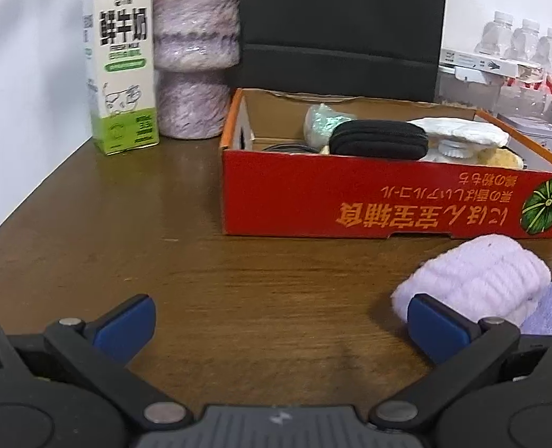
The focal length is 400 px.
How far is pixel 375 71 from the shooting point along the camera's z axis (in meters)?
0.463

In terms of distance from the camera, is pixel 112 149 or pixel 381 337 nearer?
pixel 381 337

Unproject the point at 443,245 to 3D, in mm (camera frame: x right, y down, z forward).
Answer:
(139, 19, 308)

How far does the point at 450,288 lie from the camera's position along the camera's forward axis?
0.187 metres

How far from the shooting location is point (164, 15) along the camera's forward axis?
0.411 metres

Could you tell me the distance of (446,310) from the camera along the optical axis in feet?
0.387

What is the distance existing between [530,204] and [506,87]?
338 millimetres

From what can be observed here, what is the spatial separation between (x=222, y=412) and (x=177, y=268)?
21.5 cm

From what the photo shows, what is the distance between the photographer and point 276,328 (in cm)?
22.4

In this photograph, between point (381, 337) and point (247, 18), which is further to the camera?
point (247, 18)

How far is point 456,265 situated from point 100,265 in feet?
0.763

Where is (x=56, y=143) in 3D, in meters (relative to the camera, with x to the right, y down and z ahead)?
(-0.385, -0.135, 0.609)

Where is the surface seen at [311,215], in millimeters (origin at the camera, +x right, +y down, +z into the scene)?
(27, -6, 296)

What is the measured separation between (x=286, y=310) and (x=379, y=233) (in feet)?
0.366

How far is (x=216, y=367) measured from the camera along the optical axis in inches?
7.78

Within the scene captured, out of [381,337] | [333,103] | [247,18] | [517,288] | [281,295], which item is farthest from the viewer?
[333,103]

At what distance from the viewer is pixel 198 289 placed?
0.250m

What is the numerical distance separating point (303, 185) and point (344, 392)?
149 millimetres

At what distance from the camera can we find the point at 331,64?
0.459 metres

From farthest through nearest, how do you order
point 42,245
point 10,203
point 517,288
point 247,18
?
point 10,203 > point 247,18 > point 42,245 > point 517,288

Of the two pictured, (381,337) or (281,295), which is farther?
(281,295)

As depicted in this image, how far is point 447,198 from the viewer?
291 millimetres

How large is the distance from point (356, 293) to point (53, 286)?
20.5cm
